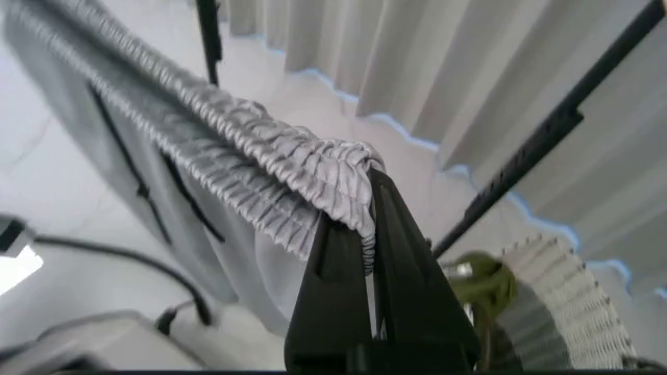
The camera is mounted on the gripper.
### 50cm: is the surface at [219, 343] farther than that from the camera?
Yes

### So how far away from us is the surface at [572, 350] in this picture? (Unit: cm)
69.6cm

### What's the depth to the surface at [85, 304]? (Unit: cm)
86.6cm

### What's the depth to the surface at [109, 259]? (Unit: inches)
37.1in

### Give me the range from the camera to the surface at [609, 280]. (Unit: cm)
118.5cm

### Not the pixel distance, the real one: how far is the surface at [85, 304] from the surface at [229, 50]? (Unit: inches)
47.4in

